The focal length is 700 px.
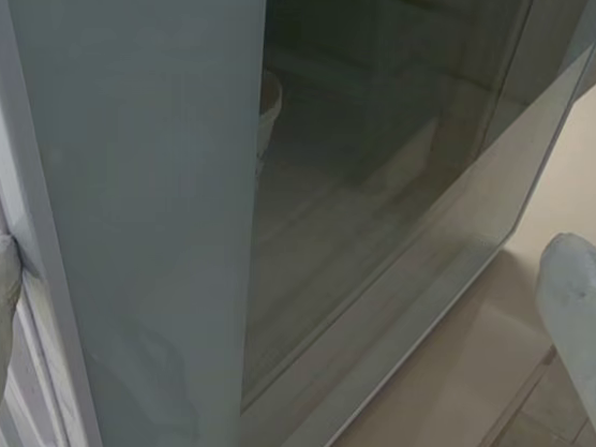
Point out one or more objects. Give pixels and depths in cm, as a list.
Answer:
- door [139,257]: 14.5 cm

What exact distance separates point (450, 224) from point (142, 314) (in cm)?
25.7

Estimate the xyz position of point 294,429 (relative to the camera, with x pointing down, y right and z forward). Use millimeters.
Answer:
(97, -2, 324)

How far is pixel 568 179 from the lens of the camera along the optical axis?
62.3 cm

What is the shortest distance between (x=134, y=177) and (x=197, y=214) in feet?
0.092

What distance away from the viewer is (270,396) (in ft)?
0.905

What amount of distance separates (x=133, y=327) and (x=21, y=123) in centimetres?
6.4

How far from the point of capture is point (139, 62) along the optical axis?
0.391ft

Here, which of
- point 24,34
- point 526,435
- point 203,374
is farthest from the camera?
point 526,435

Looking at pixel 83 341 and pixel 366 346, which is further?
pixel 366 346

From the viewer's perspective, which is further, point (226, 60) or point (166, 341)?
point (166, 341)

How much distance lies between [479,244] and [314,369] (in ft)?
0.620

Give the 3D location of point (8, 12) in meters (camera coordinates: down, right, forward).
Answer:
(-0.029, -0.039, 0.095)

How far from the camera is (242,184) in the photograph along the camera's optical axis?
16.8 centimetres

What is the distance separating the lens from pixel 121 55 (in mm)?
115

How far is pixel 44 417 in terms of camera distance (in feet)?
0.574

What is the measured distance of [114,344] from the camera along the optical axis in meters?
0.152

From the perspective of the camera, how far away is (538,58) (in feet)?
1.200
